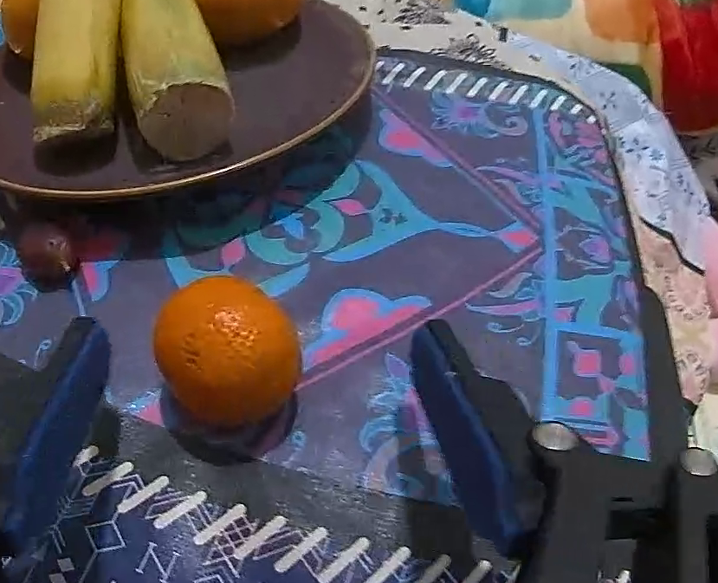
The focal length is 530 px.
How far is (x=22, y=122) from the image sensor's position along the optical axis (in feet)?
0.62

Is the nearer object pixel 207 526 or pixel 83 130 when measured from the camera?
pixel 207 526

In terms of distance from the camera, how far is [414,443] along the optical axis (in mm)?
136

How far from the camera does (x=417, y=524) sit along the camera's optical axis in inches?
4.83

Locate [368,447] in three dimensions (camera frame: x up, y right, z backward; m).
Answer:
(-0.040, 0.003, -0.134)

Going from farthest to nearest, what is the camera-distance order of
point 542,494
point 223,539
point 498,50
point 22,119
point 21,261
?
1. point 498,50
2. point 22,119
3. point 21,261
4. point 223,539
5. point 542,494

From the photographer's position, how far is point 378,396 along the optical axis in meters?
0.14

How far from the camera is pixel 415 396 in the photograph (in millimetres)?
144

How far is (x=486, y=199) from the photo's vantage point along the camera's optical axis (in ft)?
0.63

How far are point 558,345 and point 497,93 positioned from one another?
0.430 feet

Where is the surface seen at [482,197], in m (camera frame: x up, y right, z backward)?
(0.033, 0.046, -0.192)

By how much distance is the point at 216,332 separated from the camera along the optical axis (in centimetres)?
11.5

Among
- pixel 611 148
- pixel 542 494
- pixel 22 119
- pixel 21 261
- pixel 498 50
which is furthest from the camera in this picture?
pixel 498 50

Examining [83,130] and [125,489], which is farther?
[83,130]

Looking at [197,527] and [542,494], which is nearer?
[542,494]

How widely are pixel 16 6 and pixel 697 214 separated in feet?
1.74

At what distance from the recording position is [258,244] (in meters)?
0.17

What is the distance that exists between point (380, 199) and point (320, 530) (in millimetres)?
114

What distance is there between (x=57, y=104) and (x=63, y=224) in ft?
0.15

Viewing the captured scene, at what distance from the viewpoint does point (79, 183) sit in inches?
6.50

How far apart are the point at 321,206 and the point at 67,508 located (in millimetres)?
126

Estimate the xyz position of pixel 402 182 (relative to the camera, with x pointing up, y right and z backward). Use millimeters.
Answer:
(40, 16, -195)

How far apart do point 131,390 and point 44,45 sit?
0.13m
